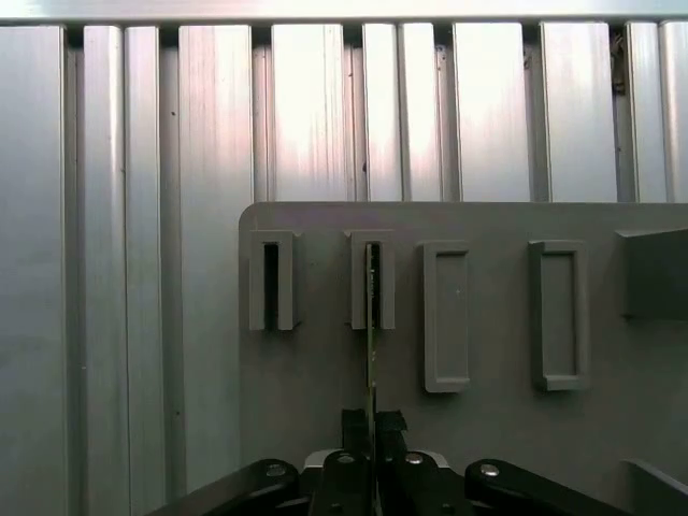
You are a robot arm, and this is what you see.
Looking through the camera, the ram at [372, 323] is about sixteen centimetres away.
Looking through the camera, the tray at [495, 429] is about seventeen centimetres away.
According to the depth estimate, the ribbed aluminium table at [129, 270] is eighteen centimetres from the camera.
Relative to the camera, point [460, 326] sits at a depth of seventeen centimetres.
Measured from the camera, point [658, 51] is nineteen centimetres away.
